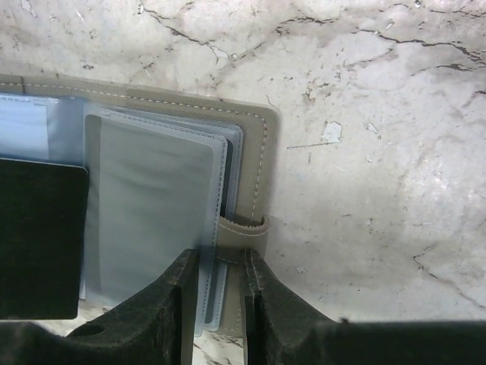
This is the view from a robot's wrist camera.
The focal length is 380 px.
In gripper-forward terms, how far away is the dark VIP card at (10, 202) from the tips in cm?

I'd say 1.7 cm.

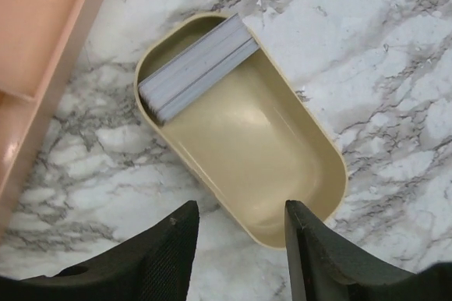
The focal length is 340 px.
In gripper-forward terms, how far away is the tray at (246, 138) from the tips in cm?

I'd say 12.8 cm.

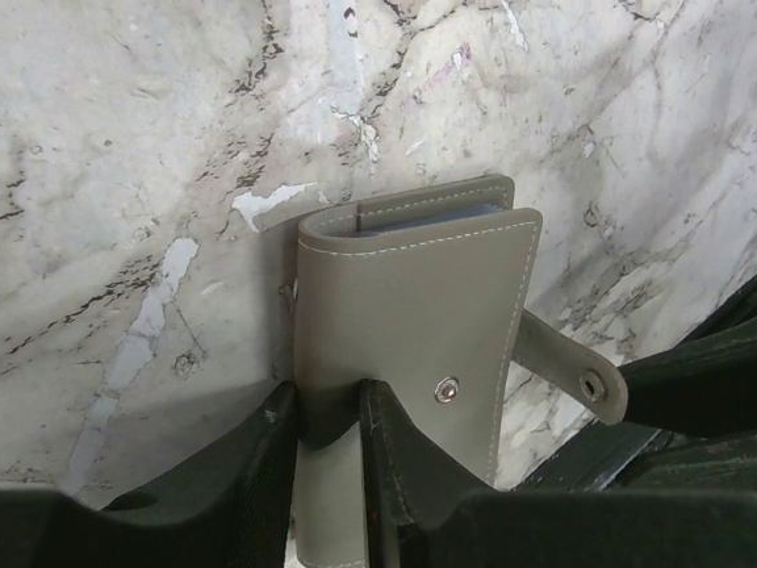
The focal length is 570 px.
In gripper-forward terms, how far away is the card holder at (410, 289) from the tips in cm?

I'd say 1.4 cm.

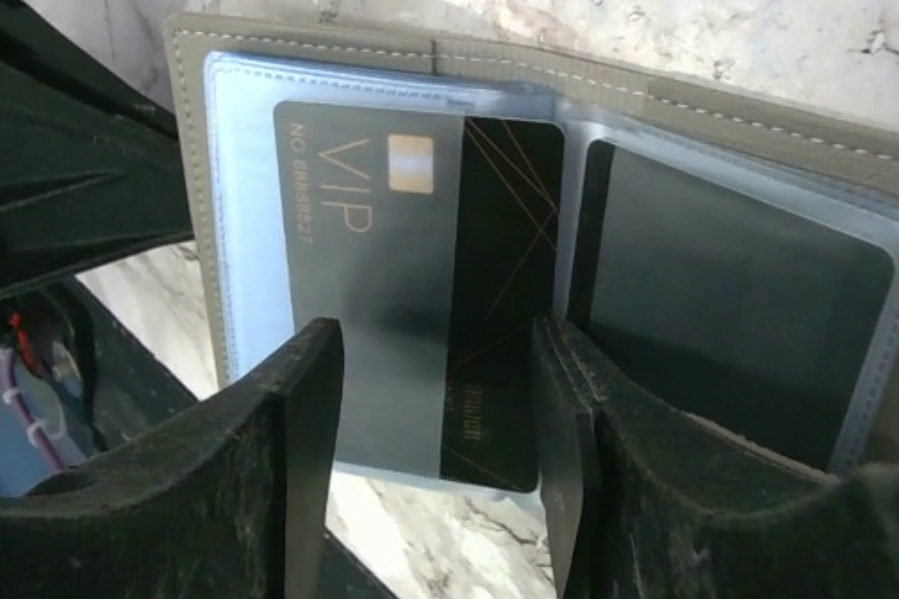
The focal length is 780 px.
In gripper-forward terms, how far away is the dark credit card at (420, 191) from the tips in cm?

I'd say 2.0 cm.

